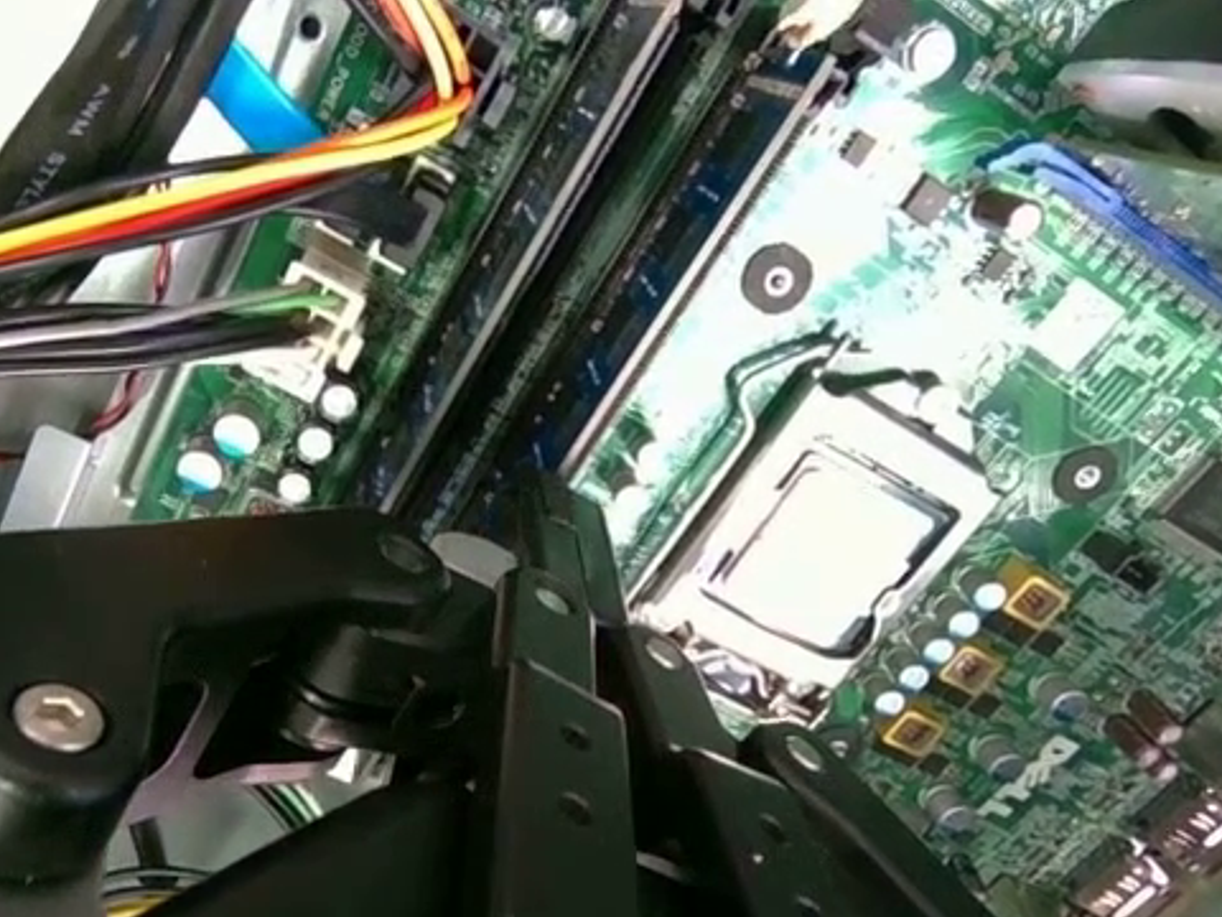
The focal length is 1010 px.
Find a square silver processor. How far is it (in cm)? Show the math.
Location: (826, 531)
Endpoints: (733, 653), (912, 424)
Size in pixels = sqrt((912 - 733)^2 + (653 - 424)^2) = 291 px
Actual size ≈ 5.4 cm
Depth = focal length * actual size / size in pixels = 1010 * 5.4 / 291 = 18.7 cm
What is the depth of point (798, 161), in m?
0.159
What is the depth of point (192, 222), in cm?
11.4
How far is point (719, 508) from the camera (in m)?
0.187
